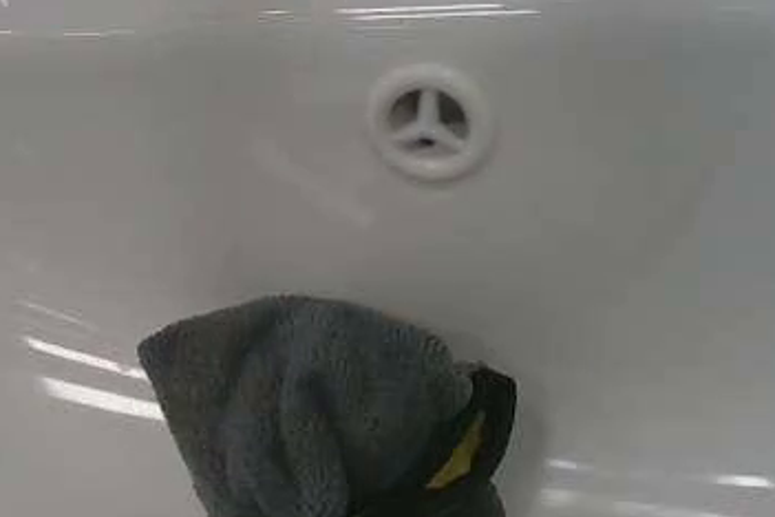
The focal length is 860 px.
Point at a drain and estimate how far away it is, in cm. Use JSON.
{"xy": [431, 120], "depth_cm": 18.9}
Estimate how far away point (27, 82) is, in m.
0.224
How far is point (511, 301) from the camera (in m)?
0.207
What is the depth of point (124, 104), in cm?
21.8
